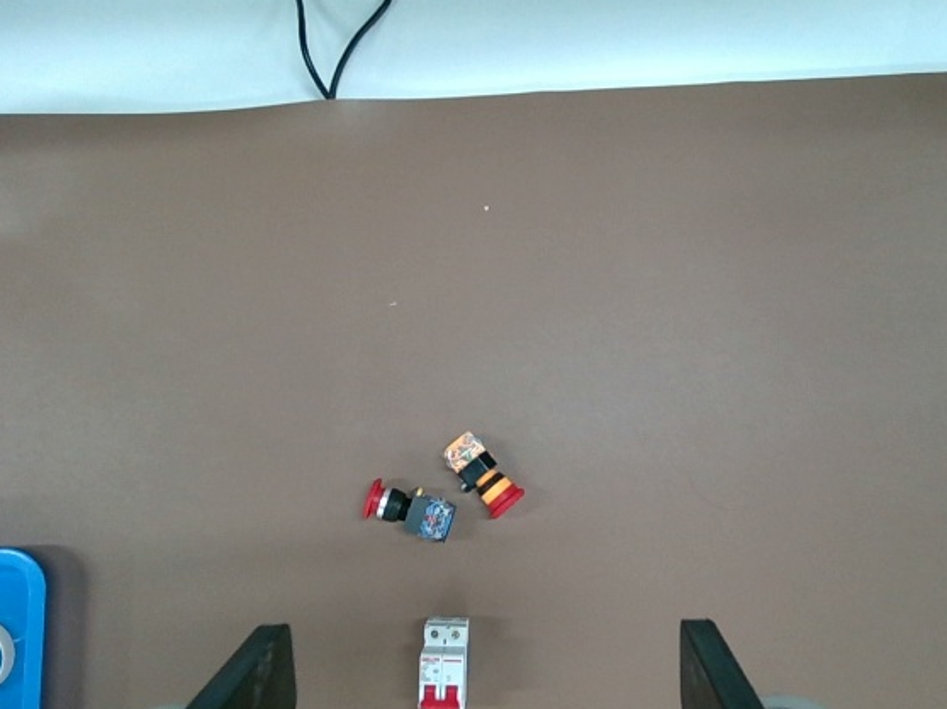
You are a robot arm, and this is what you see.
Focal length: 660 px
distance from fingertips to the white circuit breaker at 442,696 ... 16.1 in
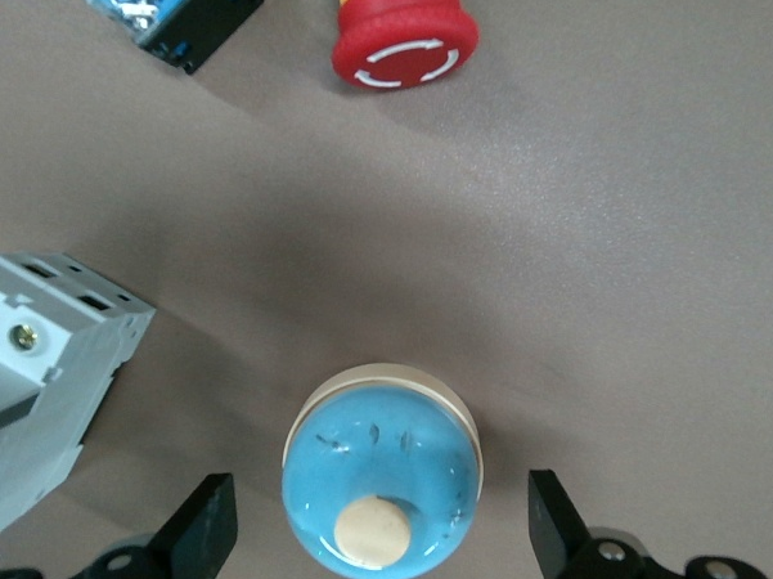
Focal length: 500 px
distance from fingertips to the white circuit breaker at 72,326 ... 3.9 in
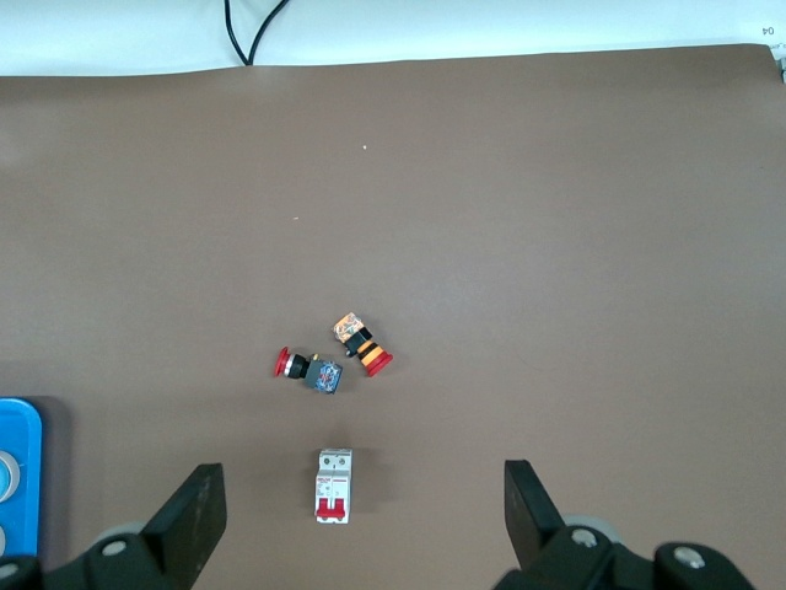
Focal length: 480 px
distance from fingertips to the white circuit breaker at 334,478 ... 15.4 in
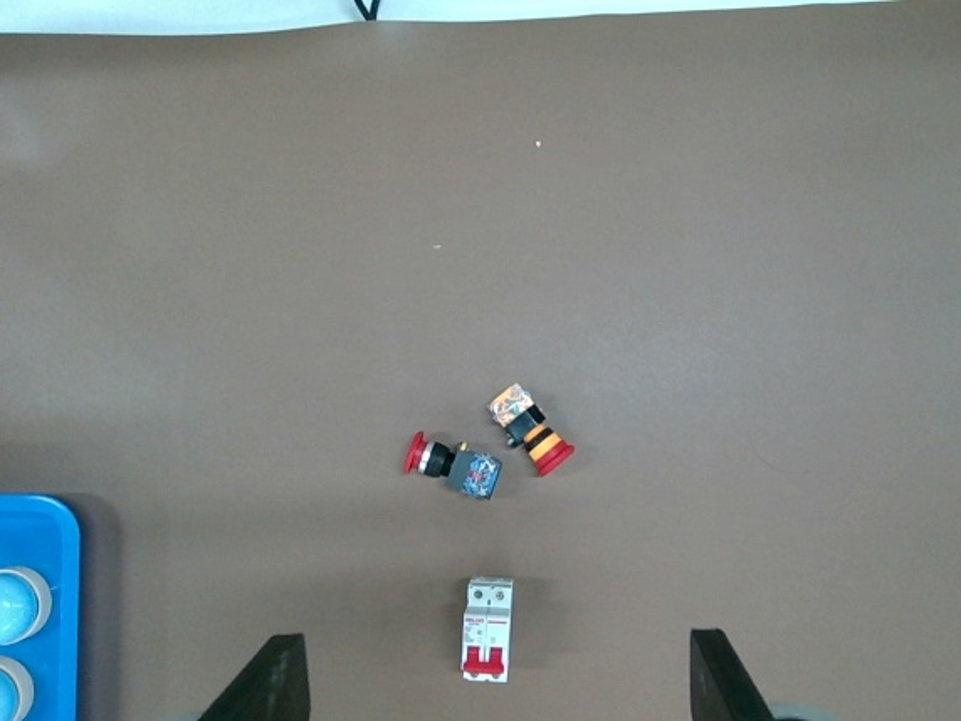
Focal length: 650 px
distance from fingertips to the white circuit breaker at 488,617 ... 14.1 in
